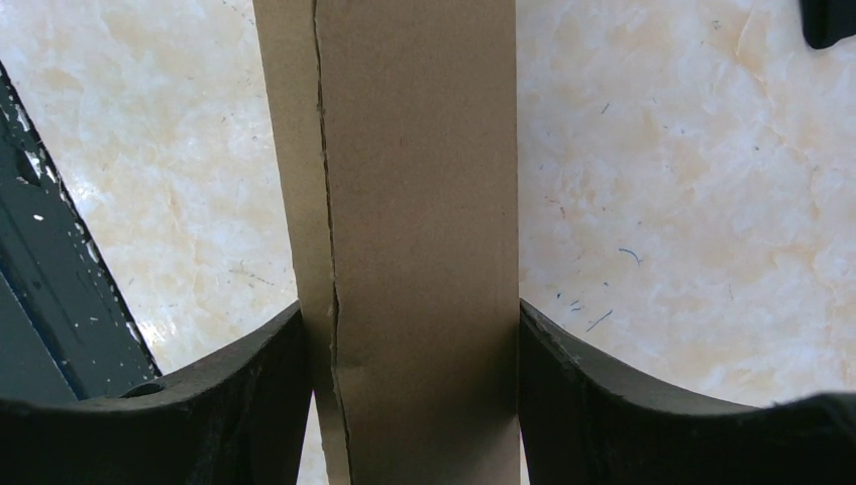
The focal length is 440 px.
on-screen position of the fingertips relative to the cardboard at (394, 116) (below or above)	Below.
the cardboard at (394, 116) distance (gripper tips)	74 mm.
